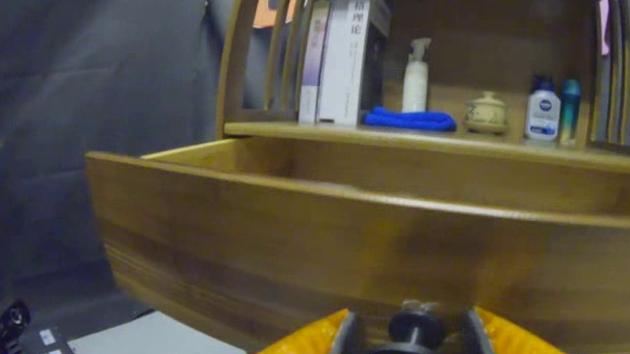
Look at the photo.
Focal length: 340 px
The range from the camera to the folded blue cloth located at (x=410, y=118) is 49.8 cm.
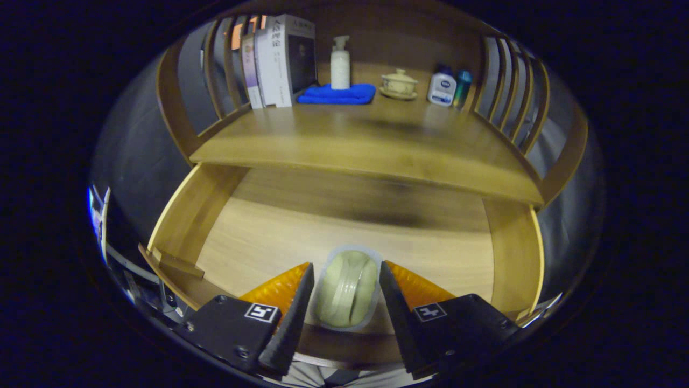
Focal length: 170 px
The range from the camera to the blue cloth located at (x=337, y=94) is 27.0 cm.
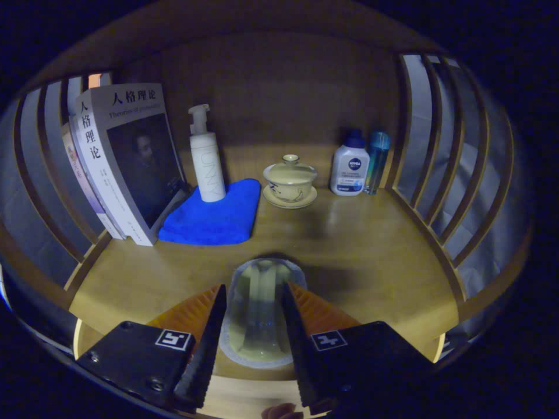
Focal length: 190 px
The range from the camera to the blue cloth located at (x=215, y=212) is 25.6 cm.
